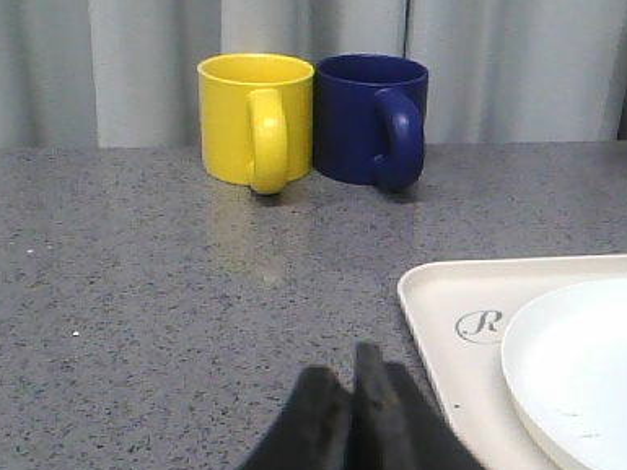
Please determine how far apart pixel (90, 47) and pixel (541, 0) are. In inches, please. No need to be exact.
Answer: Around 15 inches.
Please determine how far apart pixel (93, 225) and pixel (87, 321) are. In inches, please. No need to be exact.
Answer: Around 5 inches.
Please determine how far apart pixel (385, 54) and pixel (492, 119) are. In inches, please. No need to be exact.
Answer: Around 5 inches.
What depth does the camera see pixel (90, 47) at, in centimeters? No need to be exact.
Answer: Around 66 centimeters.
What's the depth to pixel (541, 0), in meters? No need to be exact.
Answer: Around 0.67 meters.
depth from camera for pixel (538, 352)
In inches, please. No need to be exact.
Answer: Around 16 inches.
